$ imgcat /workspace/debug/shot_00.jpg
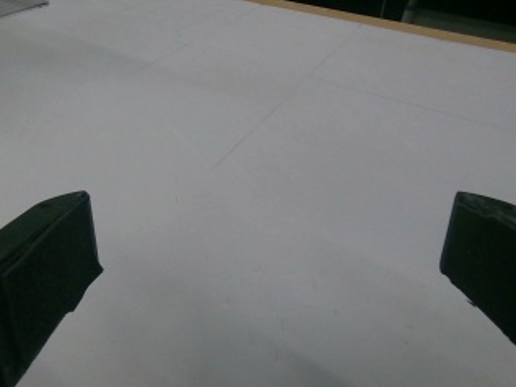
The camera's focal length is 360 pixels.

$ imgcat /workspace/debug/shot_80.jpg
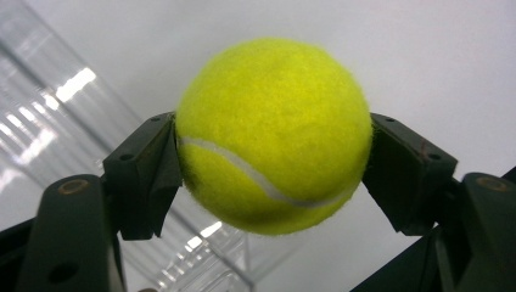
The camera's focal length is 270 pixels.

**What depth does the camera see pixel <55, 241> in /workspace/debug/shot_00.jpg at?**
Around 70 mm.

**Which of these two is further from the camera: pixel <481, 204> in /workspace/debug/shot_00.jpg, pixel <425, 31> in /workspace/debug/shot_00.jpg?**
It's pixel <425, 31> in /workspace/debug/shot_00.jpg.

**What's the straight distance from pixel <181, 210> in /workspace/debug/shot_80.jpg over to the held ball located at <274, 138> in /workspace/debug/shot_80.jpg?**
Around 168 mm, point to point.

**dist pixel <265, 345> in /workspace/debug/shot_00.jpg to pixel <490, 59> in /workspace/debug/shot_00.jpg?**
Straight line: 332 mm.

